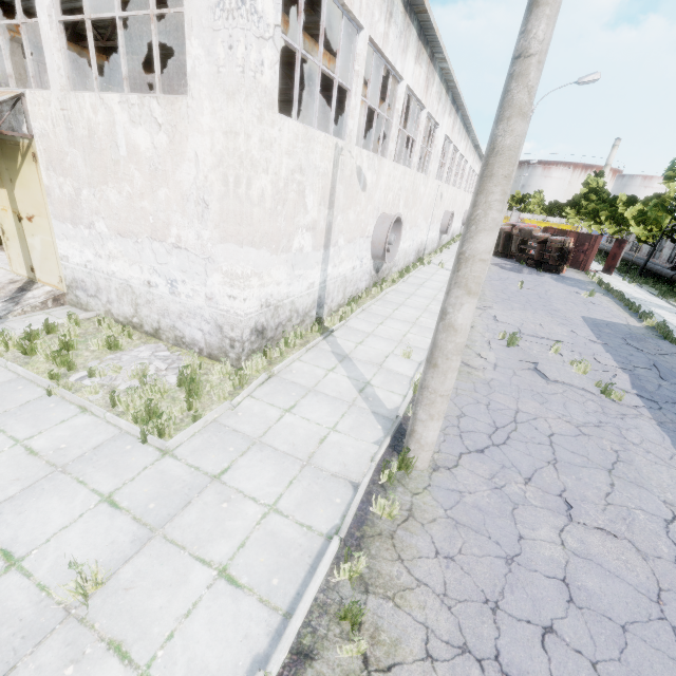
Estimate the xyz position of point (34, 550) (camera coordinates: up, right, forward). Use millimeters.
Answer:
(-2463, -3515, 3912)

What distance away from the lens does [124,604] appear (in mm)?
3547

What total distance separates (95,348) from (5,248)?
6.06 metres

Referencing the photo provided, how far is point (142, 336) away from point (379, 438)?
679 centimetres

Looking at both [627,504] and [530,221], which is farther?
[530,221]

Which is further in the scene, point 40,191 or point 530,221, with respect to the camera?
point 530,221

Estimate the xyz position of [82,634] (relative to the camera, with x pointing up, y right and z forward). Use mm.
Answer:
(-2883, -2482, 3289)

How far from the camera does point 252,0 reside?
540cm

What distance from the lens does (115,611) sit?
11.4ft

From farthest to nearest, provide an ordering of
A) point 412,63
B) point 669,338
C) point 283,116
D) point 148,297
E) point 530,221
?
point 530,221, point 669,338, point 412,63, point 148,297, point 283,116

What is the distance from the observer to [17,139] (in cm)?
863

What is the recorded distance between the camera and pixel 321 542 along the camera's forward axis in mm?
4426

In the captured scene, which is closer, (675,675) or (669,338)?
(675,675)

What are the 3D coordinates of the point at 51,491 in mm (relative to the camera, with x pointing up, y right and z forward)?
(-2094, -3907, 4605)

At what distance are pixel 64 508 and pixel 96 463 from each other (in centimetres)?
79

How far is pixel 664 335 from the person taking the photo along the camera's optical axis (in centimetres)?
1443

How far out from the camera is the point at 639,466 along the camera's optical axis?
6625 mm

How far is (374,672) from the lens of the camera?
3299 millimetres

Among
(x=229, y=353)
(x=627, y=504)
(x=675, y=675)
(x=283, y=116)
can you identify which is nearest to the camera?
(x=675, y=675)

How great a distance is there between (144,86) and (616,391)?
2924 cm

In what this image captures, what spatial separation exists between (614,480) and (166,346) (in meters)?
10.0

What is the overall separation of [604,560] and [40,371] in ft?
34.3

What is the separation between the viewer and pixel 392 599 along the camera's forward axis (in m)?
3.91
